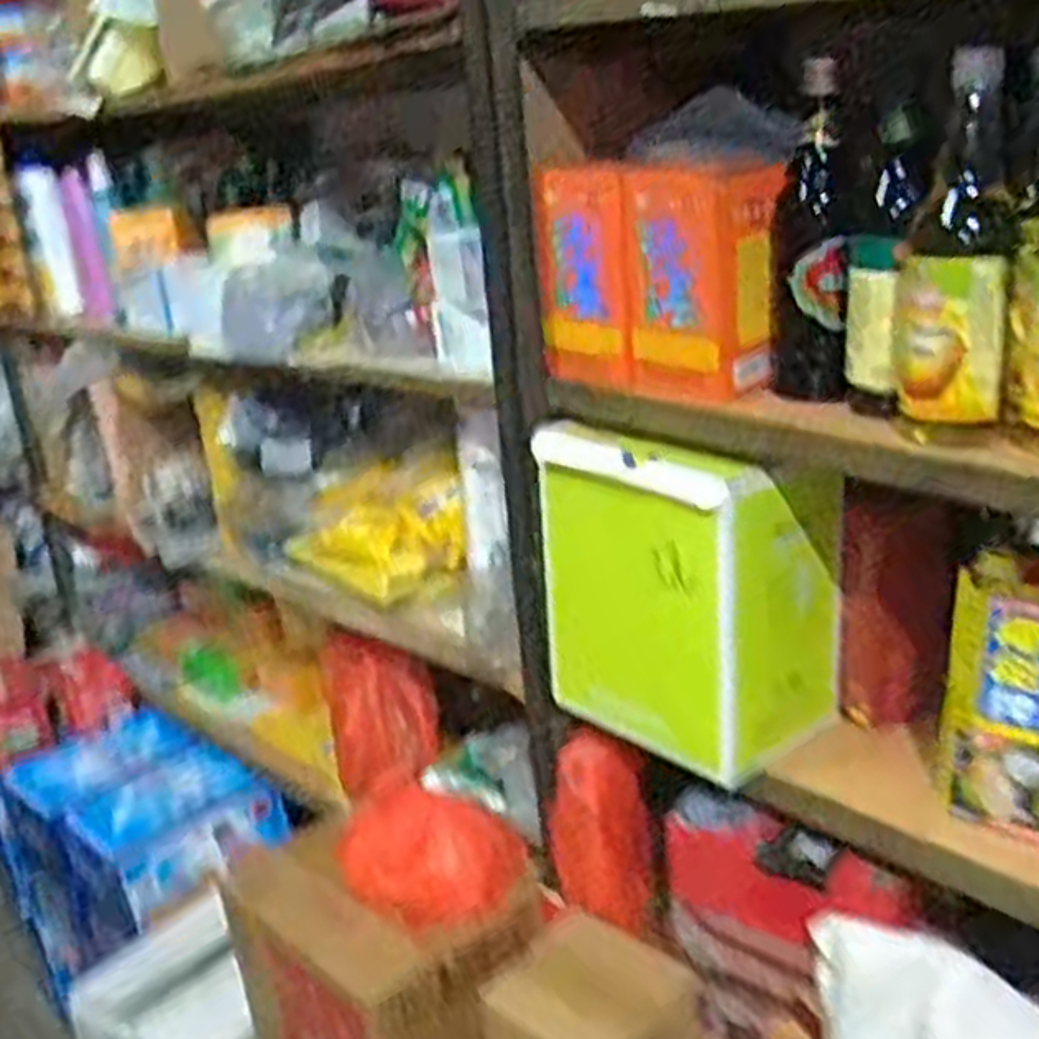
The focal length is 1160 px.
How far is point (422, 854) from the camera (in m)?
1.144
